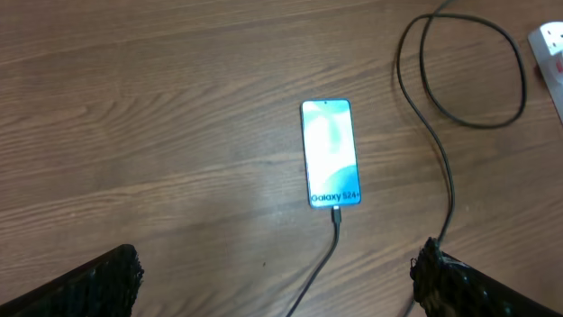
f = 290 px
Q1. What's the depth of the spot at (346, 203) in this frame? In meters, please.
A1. 0.416 meters

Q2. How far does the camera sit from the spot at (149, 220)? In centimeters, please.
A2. 39.2 centimeters

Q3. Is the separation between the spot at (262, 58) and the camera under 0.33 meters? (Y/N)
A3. N

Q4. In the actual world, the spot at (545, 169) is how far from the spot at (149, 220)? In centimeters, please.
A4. 61.4 centimeters

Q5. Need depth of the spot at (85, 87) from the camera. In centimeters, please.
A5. 41.1 centimeters

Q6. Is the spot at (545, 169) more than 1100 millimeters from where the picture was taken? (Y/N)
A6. N

